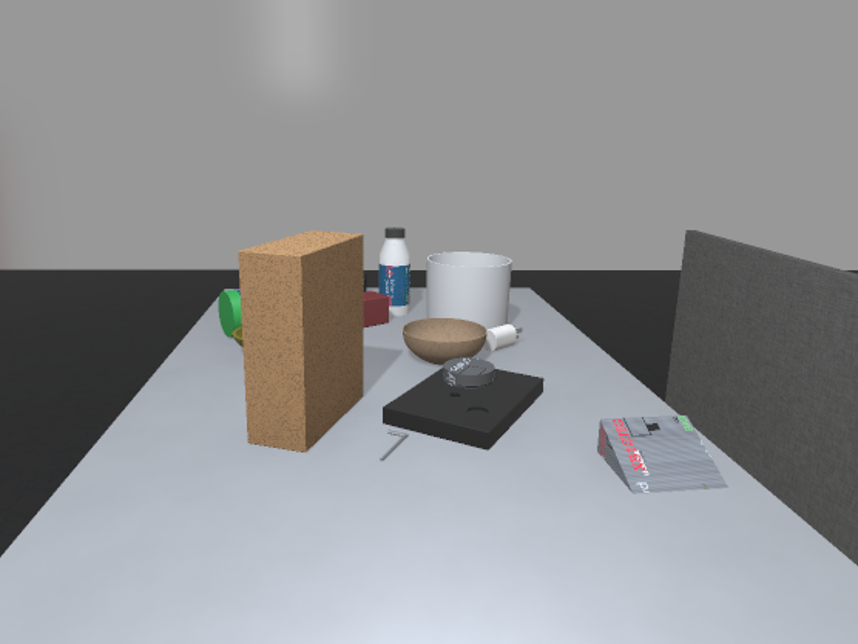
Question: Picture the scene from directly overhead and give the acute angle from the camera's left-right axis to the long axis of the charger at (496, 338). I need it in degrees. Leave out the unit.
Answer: 43

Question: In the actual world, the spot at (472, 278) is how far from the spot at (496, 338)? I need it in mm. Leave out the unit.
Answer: 92

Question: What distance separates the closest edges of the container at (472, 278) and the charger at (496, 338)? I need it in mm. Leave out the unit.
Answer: 28

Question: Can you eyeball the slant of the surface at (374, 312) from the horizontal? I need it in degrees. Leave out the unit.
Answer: 90

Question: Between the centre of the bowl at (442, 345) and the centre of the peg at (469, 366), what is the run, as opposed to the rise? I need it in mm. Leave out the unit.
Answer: 115

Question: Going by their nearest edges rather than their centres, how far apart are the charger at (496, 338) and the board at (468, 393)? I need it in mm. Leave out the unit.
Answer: 97

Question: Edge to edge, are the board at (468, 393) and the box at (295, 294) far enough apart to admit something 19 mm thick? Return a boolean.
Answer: true

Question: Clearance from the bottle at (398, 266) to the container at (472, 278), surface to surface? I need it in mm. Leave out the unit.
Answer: 46

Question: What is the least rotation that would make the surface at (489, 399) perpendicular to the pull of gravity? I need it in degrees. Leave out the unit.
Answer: 0

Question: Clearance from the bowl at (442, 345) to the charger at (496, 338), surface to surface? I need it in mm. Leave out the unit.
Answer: 15

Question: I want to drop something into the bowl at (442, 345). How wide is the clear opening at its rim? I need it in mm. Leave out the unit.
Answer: 101

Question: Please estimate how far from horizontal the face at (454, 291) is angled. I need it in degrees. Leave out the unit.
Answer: 89

